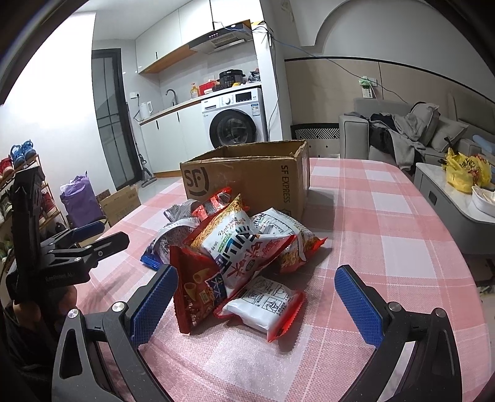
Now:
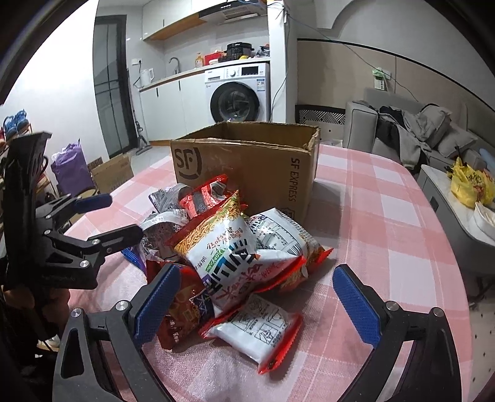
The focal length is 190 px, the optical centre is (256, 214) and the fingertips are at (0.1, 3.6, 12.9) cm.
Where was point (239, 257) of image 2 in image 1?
[243, 237]
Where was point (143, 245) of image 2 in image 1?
[163, 246]
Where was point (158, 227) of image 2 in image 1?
[175, 230]
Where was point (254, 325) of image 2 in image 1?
[261, 299]
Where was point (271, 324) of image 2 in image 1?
[276, 297]
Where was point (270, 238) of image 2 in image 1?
[269, 229]
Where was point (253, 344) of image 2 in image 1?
[261, 314]
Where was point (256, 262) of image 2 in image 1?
[257, 240]
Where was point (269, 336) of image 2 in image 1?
[274, 306]
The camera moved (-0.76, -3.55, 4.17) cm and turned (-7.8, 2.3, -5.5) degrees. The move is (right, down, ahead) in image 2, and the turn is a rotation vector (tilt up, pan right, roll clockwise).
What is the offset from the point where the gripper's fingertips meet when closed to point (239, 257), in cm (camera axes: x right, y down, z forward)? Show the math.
In image 1: (243, 237)
Lens distortion: small
Corrected for the turn = (243, 237) rotated by (7.8, -2.3, 5.5) degrees = (235, 209)
Shift in y = 209 − 257 = -48 px
Pixels from centre = 209 − 214 = -5 px
Depth = (focal length × move down − pixels from centre × move ahead) ÷ shift = (190 × (-3.55) − (-5) × 4.17) ÷ (-48) = (-674.5 − (-20.85)) ÷ (-48) = -653.65 ÷ (-48) = 13.6 cm
Right of the camera = (x − centre x) × depth ÷ focal length = (239 − 256) × 13.6 ÷ 190 = -1.2 cm
Down from the camera = (y − centre y) × depth ÷ focal length = (257 − 214) × 13.6 ÷ 190 = 3.1 cm
From the fingertips = (right, down, depth) − fingertips = (-1.2, 3.1, 13.6) − (0.1, 3.6, 12.9) = (-1.3, -0.5, 0.7) cm
If I closed now, would that point be between the fingertips? maybe
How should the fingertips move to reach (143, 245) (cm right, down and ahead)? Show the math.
In image 1: (163, 246)
Lens distortion: significant, but it mostly cancels in the depth
Corrected for the turn = (163, 246) rotated by (7.8, -2.3, 5.5) degrees = (153, 211)
Shift in y = 211 − 245 = -34 px
Pixels from centre = 211 − 214 = -3 px
Depth = (focal length × move down − pixels from centre × move ahead) ÷ shift = (190 × (-3.55) − (-3) × 4.17) ÷ (-34) = (-674.5 − (-12.51)) ÷ (-34) = -661.99 ÷ (-34) = 19.5 cm
Right of the camera ≈ -13.5 cm
Down from the camera ≈ 3.8 cm
From the fingertips = (right, down, depth) − fingertips = (-13.5, 3.8, 19.5) − (0.1, 3.6, 12.9) = (-13.6, 0.2, 6.6) cm
If I closed now, would that point be between the fingertips? no
